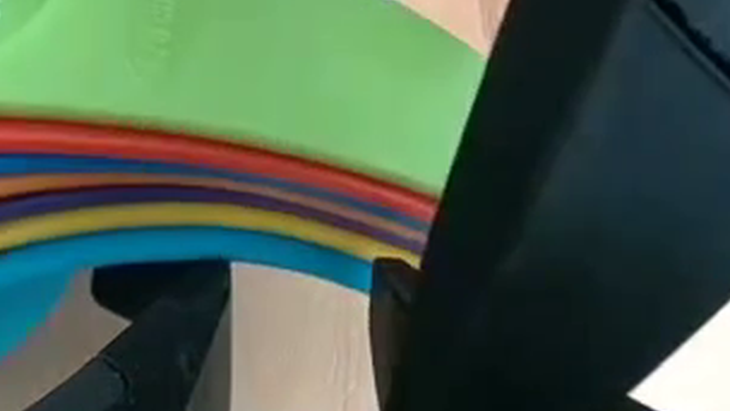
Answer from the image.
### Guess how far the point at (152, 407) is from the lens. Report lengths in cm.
~6.4 centimeters.

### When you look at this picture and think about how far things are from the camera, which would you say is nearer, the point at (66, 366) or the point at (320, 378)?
The point at (66, 366).

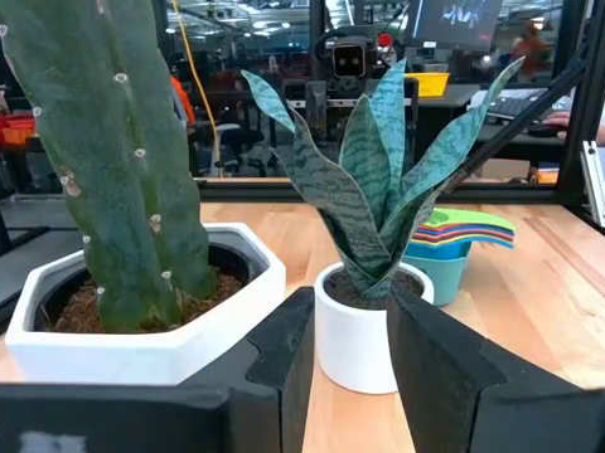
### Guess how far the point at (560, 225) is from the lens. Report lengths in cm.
~62.0 centimeters.

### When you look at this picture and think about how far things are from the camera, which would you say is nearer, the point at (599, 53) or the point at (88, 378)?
The point at (88, 378).

